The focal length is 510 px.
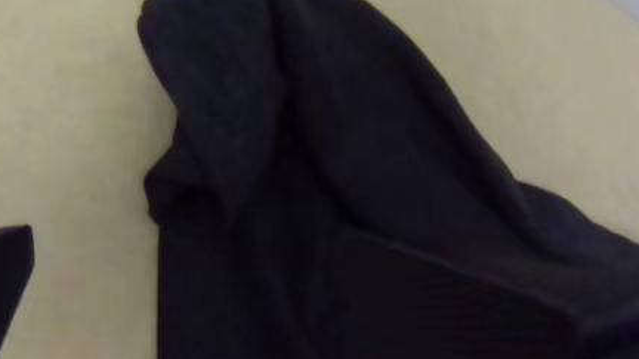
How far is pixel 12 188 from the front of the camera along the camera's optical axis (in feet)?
0.536

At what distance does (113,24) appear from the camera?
0.625 ft

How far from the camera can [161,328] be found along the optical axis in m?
0.176

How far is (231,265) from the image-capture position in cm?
18.0

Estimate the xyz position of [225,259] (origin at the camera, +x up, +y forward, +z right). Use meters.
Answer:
(-0.029, 0.181, -0.033)

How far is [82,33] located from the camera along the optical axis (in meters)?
0.184

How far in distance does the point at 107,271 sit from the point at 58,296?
2.1 centimetres

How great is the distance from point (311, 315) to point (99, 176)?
0.094m

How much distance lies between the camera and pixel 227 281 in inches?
7.10

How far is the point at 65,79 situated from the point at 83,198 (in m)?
0.049

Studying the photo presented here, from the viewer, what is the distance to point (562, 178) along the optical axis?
284 millimetres

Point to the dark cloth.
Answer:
[244, 59]

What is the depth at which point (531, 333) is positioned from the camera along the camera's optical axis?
0.055 m

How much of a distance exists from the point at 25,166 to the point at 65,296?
0.052 meters

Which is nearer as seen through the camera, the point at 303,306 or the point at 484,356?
the point at 484,356

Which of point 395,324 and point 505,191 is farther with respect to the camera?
point 505,191

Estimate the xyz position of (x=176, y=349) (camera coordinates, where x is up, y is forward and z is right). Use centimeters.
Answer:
(-6.4, 17.6, -4.9)

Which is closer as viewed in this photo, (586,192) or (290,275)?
(290,275)
